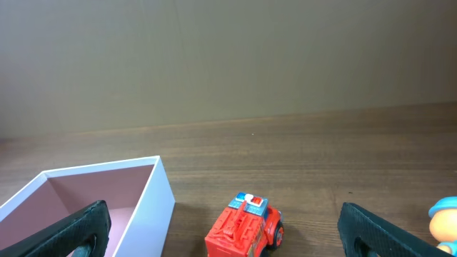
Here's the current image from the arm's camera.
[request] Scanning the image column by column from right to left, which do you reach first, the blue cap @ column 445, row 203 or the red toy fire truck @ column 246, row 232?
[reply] the blue cap
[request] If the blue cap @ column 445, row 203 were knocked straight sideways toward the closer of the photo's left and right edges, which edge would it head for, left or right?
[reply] right
